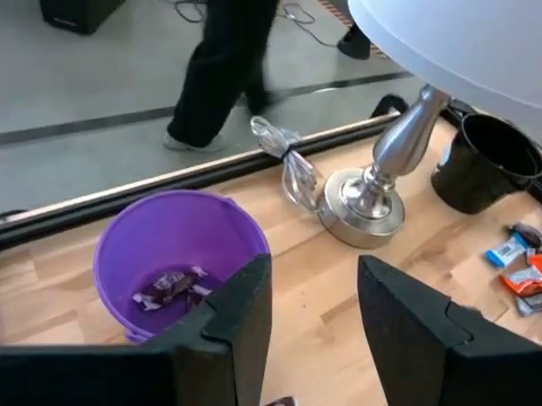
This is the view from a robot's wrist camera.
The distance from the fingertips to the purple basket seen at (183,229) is 12 inches.
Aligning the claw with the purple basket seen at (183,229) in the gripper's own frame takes 5 inches left and 4 inches down.
